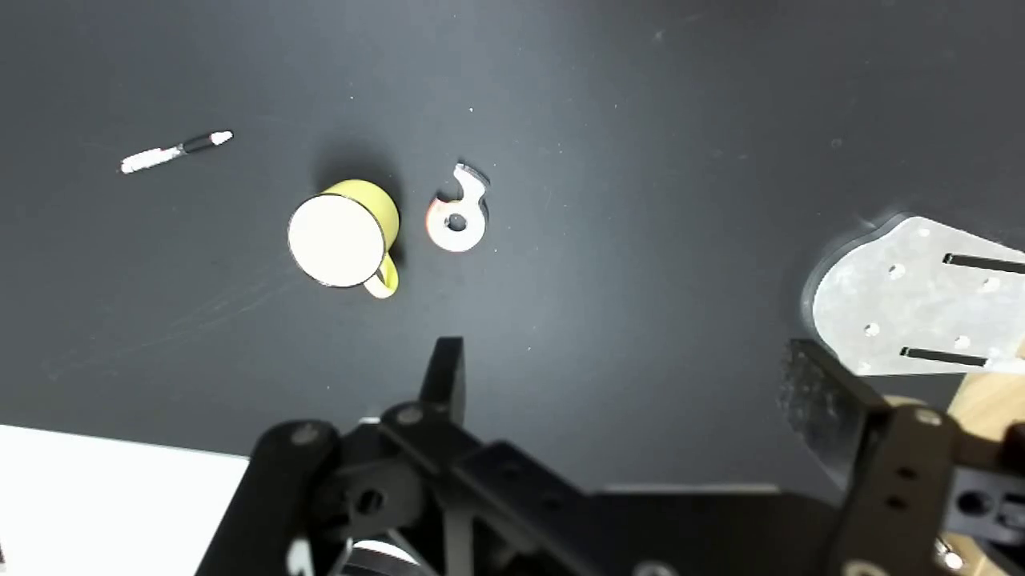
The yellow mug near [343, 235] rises 9 cm from the work surface.
